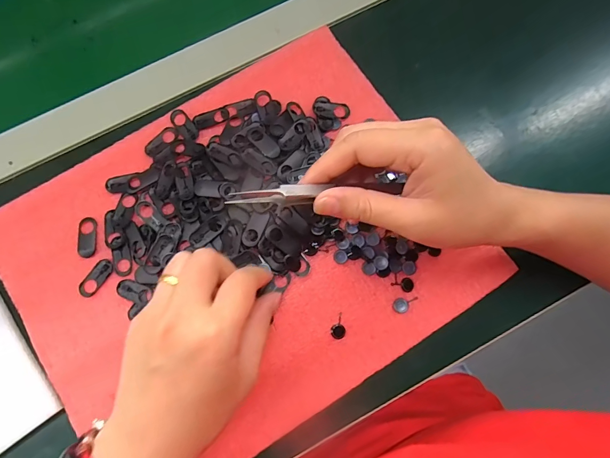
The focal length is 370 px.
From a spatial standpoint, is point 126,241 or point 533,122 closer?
point 126,241

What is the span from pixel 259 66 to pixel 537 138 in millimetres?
250

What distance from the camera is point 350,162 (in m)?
0.215

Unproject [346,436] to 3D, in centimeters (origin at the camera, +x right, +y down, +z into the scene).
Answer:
(3.9, 19.8, 35.4)

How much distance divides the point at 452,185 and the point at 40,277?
297mm

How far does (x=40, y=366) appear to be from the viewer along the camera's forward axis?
0.256m

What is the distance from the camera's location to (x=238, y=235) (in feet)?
0.915

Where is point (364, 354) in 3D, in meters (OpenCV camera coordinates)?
(0.044, 0.093, 0.276)

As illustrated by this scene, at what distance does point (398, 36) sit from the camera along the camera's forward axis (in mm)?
350

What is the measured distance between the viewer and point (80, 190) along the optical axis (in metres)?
0.283

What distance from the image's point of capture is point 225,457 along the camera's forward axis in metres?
0.248

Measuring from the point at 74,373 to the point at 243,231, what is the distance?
16.3cm

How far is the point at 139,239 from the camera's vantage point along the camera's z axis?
0.274m

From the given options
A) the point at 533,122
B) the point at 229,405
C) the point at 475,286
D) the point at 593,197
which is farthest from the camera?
the point at 533,122

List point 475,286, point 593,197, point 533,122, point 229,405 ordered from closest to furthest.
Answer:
1. point 229,405
2. point 593,197
3. point 475,286
4. point 533,122

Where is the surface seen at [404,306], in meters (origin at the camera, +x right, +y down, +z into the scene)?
(0.075, 0.059, 0.286)

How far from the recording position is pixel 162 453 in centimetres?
18.0

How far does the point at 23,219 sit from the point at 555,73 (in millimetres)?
471

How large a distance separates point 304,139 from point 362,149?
10.3cm

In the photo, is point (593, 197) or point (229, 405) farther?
point (593, 197)

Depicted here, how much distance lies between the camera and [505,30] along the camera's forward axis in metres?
0.351

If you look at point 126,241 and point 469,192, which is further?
point 126,241

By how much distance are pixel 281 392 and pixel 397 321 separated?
102 mm
